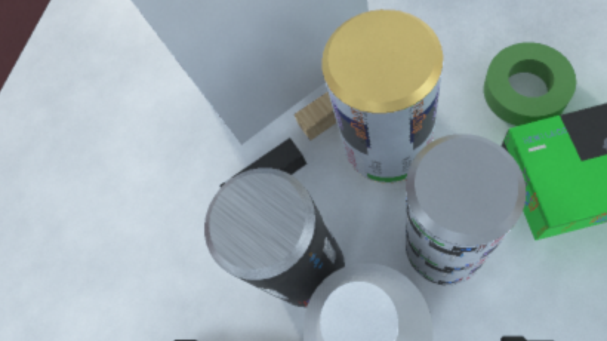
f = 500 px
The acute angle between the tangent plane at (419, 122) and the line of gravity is 0°.
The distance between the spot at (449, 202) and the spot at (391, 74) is 3.1 in.
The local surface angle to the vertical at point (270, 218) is 90°.
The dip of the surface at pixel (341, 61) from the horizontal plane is 0°.
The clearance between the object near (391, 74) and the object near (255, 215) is 2.0 in.
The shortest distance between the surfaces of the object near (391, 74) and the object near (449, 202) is 1.1 in.
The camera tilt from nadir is 23°.
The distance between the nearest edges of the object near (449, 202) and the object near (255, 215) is 1.7 in.
